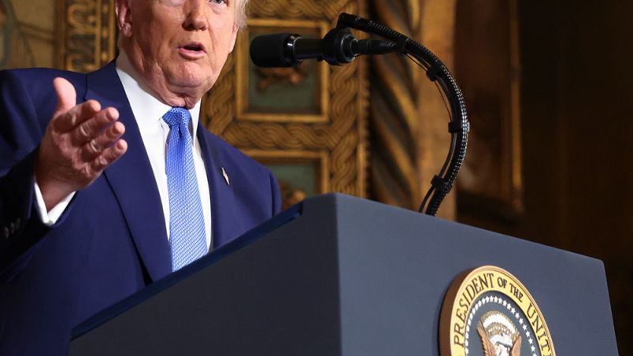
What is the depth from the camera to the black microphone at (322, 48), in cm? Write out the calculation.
Edge pixels: (249, 52), (394, 44)
Real size across the line of sight ≈ 21.6 cm
Apparent size = √((394 − 249)² + (52 − 44)²) = 145 px
Focal length ≈ 2810 px
Depth = focal length × real size / apparent size = 2810 × 21.6 / 145 = 418.6 cm
